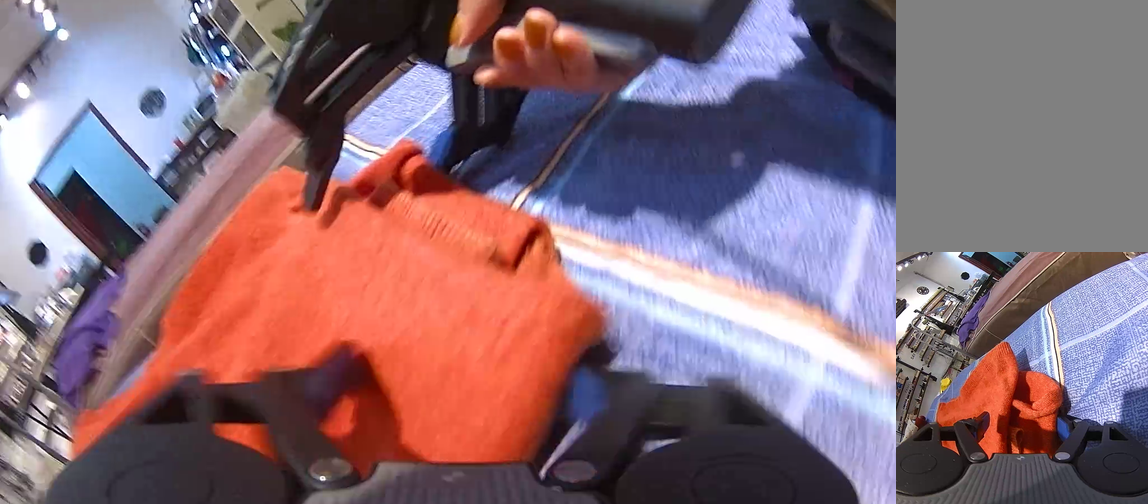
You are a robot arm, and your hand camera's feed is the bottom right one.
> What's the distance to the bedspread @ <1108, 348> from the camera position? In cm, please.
Depth: 12.3 centimeters.
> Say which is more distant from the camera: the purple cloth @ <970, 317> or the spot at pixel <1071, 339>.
I'd go with the purple cloth @ <970, 317>.
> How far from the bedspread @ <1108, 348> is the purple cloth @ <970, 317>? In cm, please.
About 91.7 centimeters, straight-line.
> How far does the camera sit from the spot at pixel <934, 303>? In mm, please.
I'd estimate 3280 millimeters.
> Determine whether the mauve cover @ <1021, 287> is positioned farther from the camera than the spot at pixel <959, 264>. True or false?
false
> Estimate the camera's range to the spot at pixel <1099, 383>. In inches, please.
About 4.9 inches.
